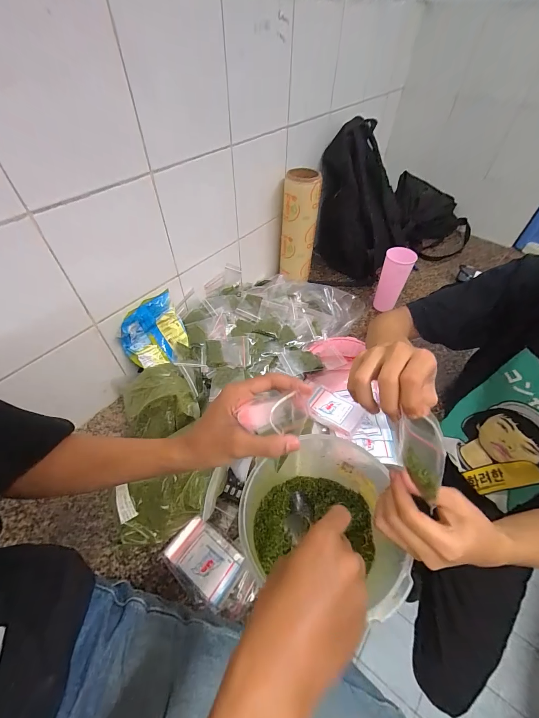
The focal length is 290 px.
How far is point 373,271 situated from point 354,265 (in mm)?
64

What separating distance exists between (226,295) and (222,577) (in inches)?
23.37

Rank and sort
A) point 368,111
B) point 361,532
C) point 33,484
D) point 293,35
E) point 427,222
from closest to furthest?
point 33,484
point 361,532
point 293,35
point 368,111
point 427,222

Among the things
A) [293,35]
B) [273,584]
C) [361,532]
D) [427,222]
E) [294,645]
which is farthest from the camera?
[427,222]

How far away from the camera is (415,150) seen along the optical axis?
3.454ft

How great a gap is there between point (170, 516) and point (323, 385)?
1.299 feet

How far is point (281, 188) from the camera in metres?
0.761

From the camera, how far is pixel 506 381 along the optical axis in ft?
1.833

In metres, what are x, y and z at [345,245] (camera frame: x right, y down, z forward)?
(0.235, -0.353, 0.917)

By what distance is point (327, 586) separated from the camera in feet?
0.707

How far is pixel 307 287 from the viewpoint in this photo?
811mm

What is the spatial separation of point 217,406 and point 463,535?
0.273 m

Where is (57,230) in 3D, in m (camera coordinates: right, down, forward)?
(-0.379, -0.230, 0.527)

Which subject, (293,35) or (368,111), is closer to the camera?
(293,35)

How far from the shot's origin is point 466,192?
1167 millimetres

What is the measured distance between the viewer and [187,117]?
1.676 feet

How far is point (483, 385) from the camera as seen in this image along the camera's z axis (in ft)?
1.994

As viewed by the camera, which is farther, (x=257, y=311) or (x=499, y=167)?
(x=499, y=167)

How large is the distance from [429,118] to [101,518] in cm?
144.0

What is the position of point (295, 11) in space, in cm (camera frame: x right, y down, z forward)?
(4.4, -57.6, 48.9)

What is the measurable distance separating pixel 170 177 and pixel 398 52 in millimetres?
788

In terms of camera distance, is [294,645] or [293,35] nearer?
[294,645]

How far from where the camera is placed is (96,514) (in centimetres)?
51.9
